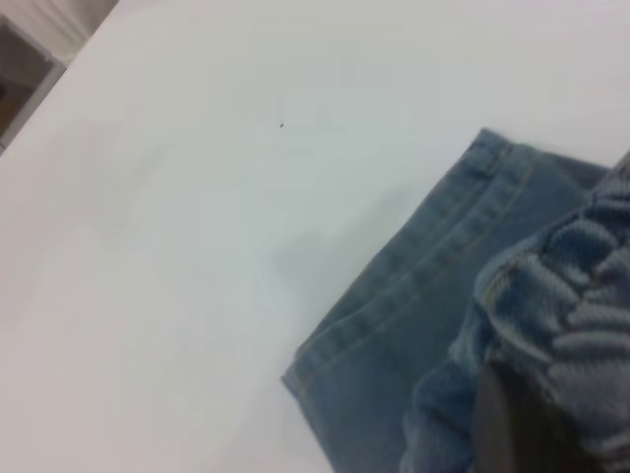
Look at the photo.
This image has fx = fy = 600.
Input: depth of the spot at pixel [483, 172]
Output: 348 millimeters
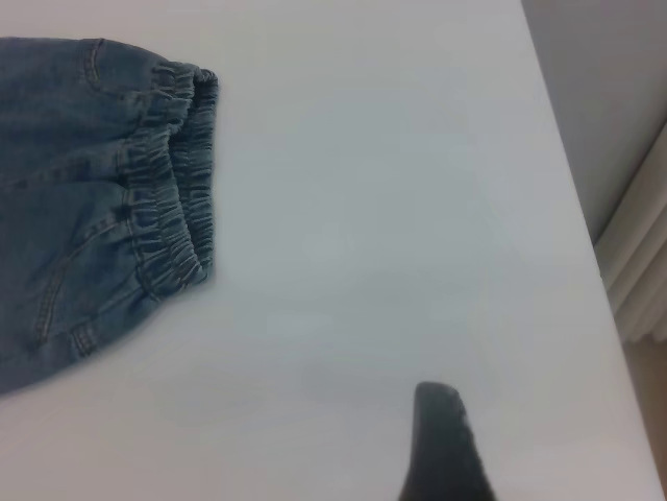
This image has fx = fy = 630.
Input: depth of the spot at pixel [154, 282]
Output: 473 millimeters
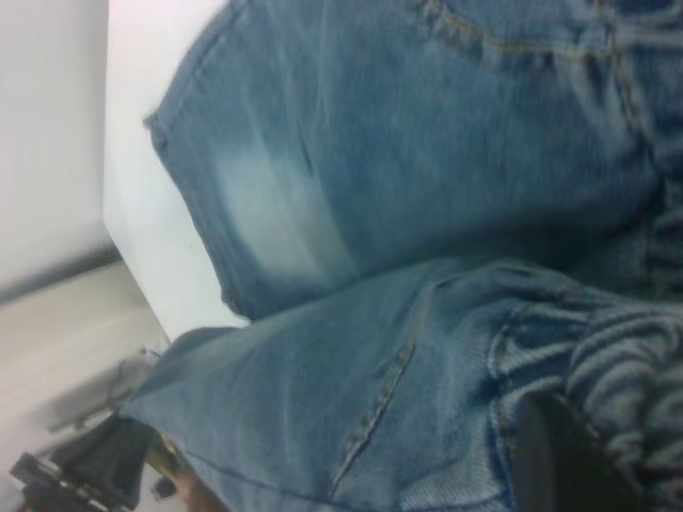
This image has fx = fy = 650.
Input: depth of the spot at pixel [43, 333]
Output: 1073 millimeters
